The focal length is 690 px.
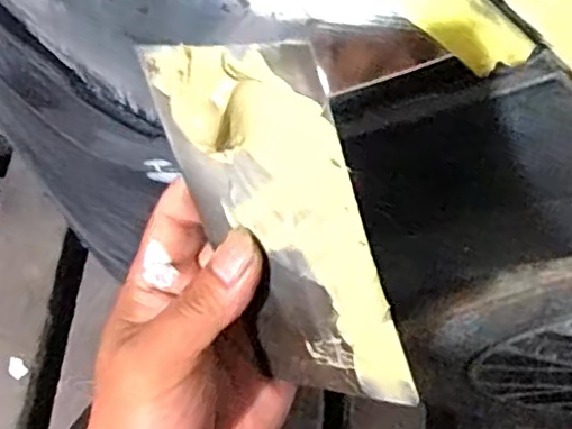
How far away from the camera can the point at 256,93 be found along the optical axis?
217mm

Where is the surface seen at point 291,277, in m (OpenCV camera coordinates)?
(0.002, 0.023, 0.246)

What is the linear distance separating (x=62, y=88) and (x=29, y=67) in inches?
1.51

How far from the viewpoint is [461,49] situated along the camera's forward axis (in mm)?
295

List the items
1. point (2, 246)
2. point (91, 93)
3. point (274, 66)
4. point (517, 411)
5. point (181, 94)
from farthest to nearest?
point (2, 246) > point (517, 411) > point (91, 93) > point (181, 94) > point (274, 66)

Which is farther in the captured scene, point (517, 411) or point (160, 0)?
point (517, 411)

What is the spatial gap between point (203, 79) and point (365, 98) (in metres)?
0.123

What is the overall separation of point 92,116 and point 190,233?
8.27 inches

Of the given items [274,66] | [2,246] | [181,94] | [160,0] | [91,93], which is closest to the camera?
[274,66]

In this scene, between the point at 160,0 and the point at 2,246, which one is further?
the point at 2,246

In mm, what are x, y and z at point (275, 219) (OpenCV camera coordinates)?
(-3, 2, 237)

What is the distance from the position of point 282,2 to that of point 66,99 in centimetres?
21.3

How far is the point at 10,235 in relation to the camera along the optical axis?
106.1 centimetres

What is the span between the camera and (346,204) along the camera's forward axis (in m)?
0.215

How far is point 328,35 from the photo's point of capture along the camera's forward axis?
12.12 inches

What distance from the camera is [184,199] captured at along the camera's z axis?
10.41 inches

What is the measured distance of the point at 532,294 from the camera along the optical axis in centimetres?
48.5

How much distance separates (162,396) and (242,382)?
0.045 meters

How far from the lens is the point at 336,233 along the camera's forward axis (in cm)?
22.2

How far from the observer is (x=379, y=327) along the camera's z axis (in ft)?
0.758

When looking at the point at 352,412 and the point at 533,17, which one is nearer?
the point at 533,17

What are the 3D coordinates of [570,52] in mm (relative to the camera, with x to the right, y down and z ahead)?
(115, -65, 280)
